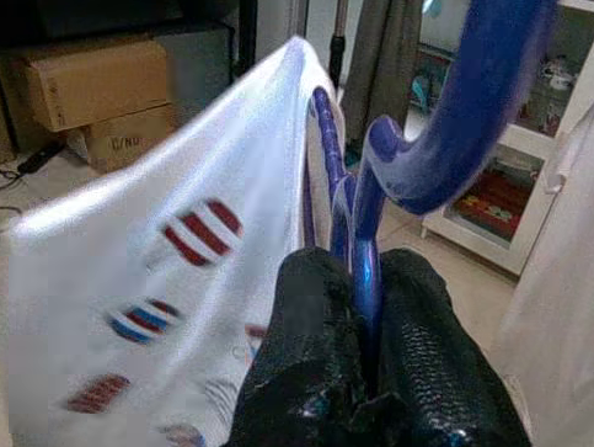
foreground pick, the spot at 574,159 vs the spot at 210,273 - The spot at 210,273
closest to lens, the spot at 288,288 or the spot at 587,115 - The spot at 288,288
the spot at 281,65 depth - 8 inches
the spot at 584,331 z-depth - 31 inches
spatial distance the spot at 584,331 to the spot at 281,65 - 31 inches
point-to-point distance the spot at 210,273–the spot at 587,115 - 30 inches
